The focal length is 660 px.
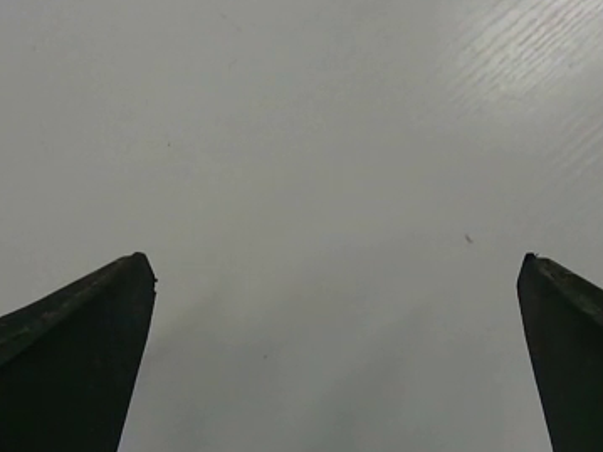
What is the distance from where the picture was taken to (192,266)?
0.291 metres

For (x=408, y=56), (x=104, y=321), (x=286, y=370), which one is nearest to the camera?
(x=104, y=321)

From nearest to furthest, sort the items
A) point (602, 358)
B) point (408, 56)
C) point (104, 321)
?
point (602, 358) < point (104, 321) < point (408, 56)

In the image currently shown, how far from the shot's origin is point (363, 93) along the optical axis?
26.9cm

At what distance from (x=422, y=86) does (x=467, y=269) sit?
77 mm

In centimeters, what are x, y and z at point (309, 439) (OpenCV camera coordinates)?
(0.4, 9.1, 28.6)

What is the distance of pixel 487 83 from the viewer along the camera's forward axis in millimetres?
259

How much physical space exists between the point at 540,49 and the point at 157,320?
0.198 m

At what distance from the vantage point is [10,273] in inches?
12.14

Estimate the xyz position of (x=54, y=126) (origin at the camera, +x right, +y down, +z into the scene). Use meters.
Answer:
(-0.108, -0.044, 0.298)

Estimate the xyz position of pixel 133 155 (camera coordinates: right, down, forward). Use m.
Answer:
(-0.072, -0.031, 0.292)

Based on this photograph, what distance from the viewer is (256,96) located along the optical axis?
27.9cm

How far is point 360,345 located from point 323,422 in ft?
0.123

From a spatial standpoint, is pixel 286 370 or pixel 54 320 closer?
pixel 54 320

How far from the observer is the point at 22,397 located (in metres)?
0.100

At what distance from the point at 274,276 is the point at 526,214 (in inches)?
4.25

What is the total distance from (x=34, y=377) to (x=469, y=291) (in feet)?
0.647

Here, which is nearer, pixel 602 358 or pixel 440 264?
pixel 602 358

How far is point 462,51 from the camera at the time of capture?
0.260m

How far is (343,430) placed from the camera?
0.283m

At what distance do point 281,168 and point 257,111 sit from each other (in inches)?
1.03

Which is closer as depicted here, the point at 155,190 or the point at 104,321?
the point at 104,321

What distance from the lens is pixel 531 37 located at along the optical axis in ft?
0.832
